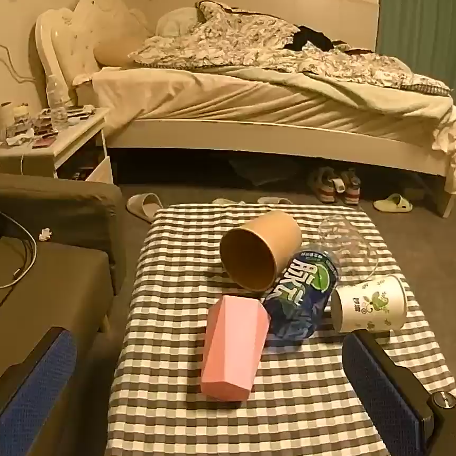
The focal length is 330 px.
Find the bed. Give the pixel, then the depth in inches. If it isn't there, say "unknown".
(273,103), 51 inches
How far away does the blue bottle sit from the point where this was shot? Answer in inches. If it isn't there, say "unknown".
13 inches
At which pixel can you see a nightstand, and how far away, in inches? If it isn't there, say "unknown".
(72,138), 41 inches
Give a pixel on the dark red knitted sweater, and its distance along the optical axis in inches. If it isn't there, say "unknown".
unknown
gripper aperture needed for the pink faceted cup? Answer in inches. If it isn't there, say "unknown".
2 inches
